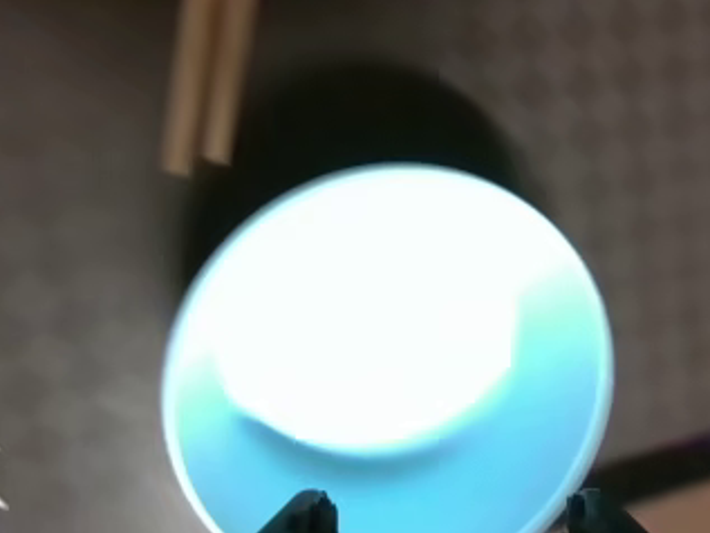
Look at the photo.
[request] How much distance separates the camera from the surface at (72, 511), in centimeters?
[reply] About 23.1cm.
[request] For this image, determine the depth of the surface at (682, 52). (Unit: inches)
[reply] About 9.3in.
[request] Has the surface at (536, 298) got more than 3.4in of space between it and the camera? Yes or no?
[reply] Yes.
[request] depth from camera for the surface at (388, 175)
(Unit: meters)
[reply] About 0.180m.
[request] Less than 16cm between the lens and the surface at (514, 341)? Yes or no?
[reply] No.
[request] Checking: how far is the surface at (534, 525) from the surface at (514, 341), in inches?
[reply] About 2.2in.
